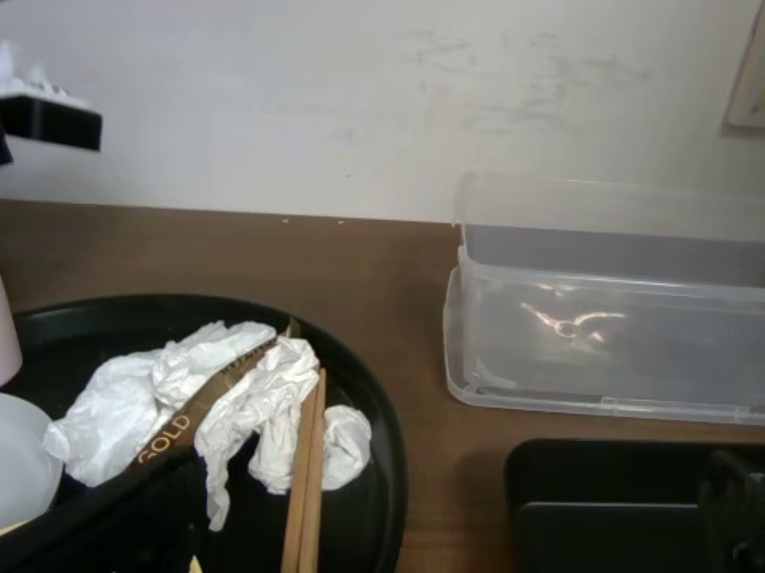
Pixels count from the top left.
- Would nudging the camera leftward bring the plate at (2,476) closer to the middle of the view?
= yes
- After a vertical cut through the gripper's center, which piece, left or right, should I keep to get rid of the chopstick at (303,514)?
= right
